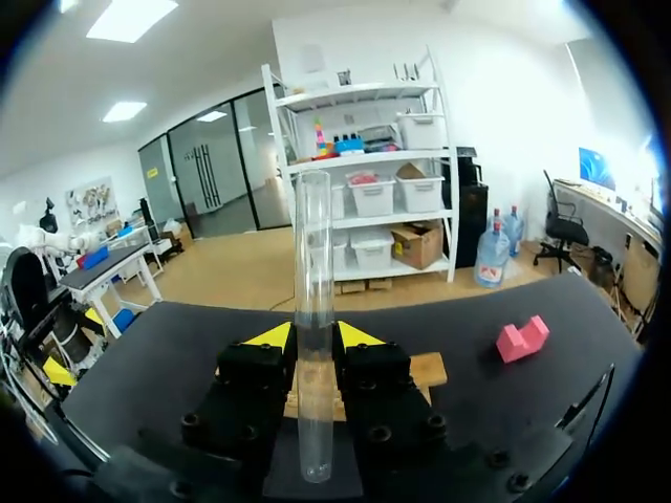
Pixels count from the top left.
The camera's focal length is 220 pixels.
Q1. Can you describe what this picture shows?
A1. A black gripper with yellow parts holds a clear tube over a dark table with a pink block on it, in a bright room with white shelves of storage bins, desks and large blue water bottles.

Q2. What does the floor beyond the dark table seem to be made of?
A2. Wood or wood-look flooring

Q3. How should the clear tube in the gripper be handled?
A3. Grip it gently and keep it steady

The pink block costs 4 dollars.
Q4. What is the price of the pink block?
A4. 4 dollars

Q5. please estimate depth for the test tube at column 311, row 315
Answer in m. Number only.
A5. 0.09

